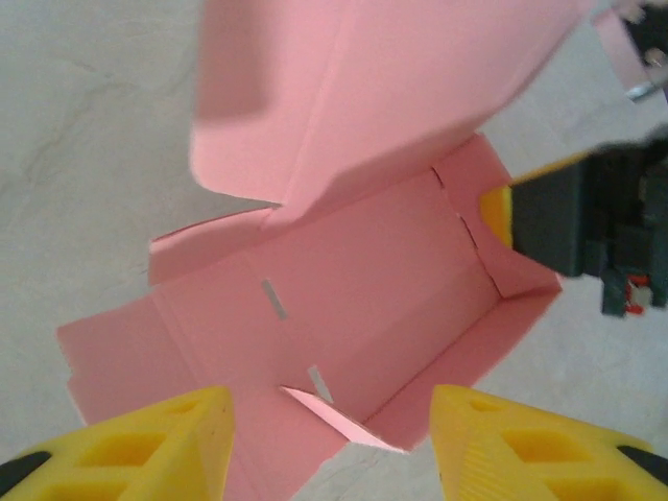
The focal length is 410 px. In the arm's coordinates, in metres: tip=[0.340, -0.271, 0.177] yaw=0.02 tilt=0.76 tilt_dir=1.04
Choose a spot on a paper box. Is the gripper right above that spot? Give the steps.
Paper box: at (362, 292)
Spot straight below the gripper: (238, 369)
Error right in the picture: about 0.068 m
Error up in the picture: about 0.034 m
Picture right, in the arm's axes = (cos(yaw), sin(yaw)) = (cos(0.02), sin(0.02)) = (1.000, 0.020)
Picture up, in the arm's axes = (-sin(yaw), cos(yaw)) = (-0.020, 1.000)
Move = error right * picture right + error up * picture up = 0.068 * (1.000, 0.020) + 0.034 * (-0.020, 1.000) = (0.067, 0.035) m
Target = tip + move = (0.340, -0.271) + (0.067, 0.035) = (0.407, -0.236) m
Length of the move = sqrt(0.067^2 + 0.035^2) = 0.076 m
Lined up (within 0.02 m)? 0.076 >= 0.02, so no
